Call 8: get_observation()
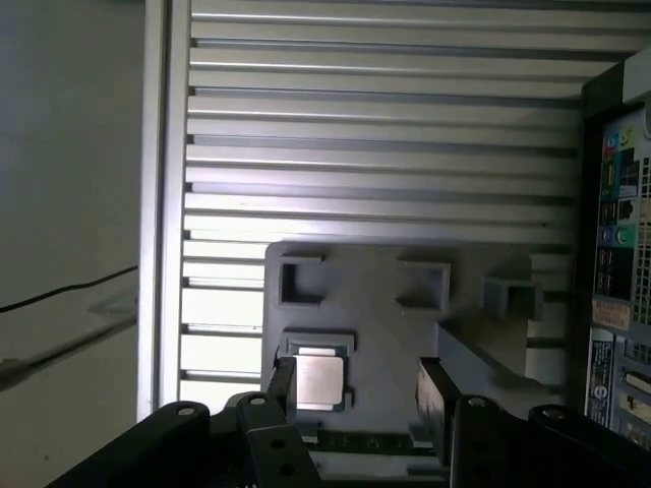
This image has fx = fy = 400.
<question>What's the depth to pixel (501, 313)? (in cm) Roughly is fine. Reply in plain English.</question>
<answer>Approximately 29 cm.</answer>
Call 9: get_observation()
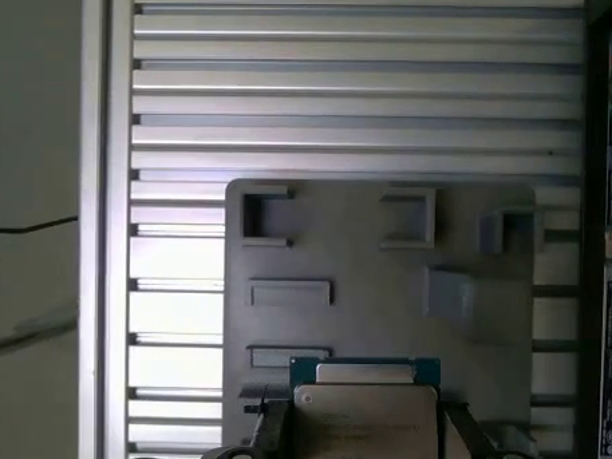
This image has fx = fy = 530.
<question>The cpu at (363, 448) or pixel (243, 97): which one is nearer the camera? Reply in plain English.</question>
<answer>Looks like the cpu at (363, 448).</answer>
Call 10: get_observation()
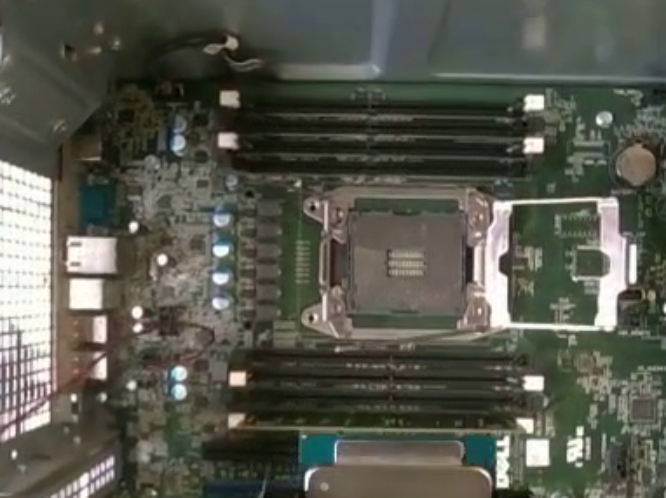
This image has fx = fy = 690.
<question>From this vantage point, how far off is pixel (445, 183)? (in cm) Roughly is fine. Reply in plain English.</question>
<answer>Maybe 35 cm.</answer>
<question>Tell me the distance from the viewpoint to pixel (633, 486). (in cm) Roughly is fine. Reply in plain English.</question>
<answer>Its depth is about 34 cm.</answer>
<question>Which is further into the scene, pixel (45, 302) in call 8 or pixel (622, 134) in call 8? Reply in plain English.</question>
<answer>Probably pixel (45, 302) in call 8.</answer>
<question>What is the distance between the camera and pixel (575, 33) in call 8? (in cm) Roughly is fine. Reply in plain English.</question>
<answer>That's 32 cm.</answer>
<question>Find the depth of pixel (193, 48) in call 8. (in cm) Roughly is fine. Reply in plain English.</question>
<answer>Around 33 cm.</answer>
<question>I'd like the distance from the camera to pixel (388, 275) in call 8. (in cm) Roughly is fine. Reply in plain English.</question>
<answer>About 33 cm from the camera.</answer>
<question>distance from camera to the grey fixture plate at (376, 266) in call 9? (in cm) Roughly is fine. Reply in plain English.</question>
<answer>It's roughly 37 cm from the lens.</answer>
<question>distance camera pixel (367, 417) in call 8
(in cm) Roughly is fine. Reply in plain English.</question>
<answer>About 33 cm from the camera.</answer>
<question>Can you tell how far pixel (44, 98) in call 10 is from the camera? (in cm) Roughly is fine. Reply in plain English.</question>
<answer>27 cm, roughly.</answer>
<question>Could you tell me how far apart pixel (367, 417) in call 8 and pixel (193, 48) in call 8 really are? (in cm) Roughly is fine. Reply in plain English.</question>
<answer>Roughly 34 cm in a straight line.</answer>
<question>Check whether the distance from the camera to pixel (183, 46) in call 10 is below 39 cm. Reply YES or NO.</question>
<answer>YES</answer>
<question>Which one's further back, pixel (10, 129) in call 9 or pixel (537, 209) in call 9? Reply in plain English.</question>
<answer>I think pixel (10, 129) in call 9.</answer>
